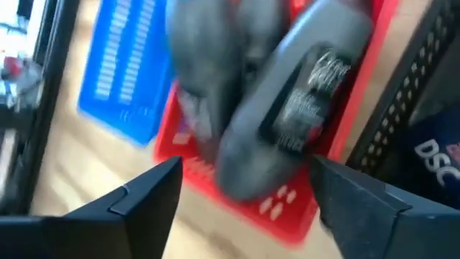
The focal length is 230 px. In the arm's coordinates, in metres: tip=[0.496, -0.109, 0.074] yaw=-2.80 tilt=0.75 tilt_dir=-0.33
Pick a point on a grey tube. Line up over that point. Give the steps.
Grey tube: pixel (287, 108)
Going straight down, the gripper lands at: (261, 168)
Offset right in the image ≈ 0.016 m
Offset up in the image ≈ 0.027 m
Image right, in the arm's axes = (cos(yaw), sin(yaw)) = (cos(-2.80), sin(-2.80)) = (-0.942, -0.335)
Image up, in the arm's axes = (-sin(yaw), cos(yaw)) = (0.335, -0.942)
Move = offset right × image right + offset up × image up = 0.016 × (-0.942, -0.335) + 0.027 × (0.335, -0.942) = (-0.006, -0.031) m
Goal = tip + move = (0.496, -0.109) + (-0.006, -0.031) = (0.490, -0.140) m
Length of the move = √((-0.006)² + (-0.031)²) = 0.032 m
Lined up before the move (within 0.02 m)? 0.032 ≥ 0.02, so no
